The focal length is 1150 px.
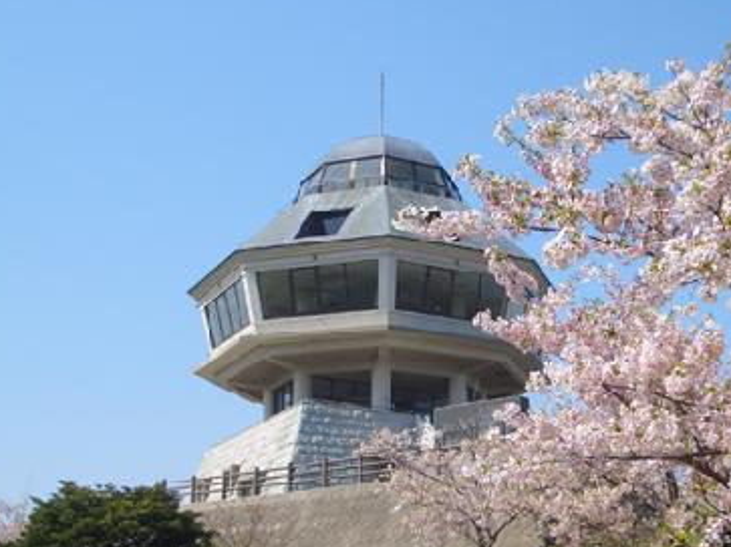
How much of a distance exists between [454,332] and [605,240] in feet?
120

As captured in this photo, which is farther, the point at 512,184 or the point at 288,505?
the point at 288,505

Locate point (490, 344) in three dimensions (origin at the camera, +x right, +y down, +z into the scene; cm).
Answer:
(505, 289, 4642)

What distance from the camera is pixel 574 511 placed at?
69.6ft

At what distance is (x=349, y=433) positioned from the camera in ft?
146

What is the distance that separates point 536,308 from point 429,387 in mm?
40907

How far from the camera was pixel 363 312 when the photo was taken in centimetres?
4545

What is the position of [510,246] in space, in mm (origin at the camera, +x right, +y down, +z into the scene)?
(5310, -999, 42108)

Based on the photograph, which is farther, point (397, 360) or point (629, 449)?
point (397, 360)

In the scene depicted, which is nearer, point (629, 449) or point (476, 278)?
point (629, 449)

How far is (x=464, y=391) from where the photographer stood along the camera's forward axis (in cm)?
4820

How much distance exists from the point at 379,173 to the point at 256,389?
1137cm

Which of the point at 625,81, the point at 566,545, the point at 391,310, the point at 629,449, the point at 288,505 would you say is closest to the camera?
the point at 629,449

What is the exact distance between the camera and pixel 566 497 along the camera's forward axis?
21.0 metres

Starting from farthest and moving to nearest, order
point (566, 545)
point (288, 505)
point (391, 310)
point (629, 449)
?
point (391, 310) > point (288, 505) > point (566, 545) > point (629, 449)

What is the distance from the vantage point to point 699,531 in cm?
799

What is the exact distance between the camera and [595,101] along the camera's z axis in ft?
30.8

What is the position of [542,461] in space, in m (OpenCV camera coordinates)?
(1.38, 1.47, 8.86)

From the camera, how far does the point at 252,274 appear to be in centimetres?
4671

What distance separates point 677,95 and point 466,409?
91.7ft

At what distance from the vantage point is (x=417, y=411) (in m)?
48.7

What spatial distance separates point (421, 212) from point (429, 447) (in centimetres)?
1928

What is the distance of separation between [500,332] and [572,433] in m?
2.53
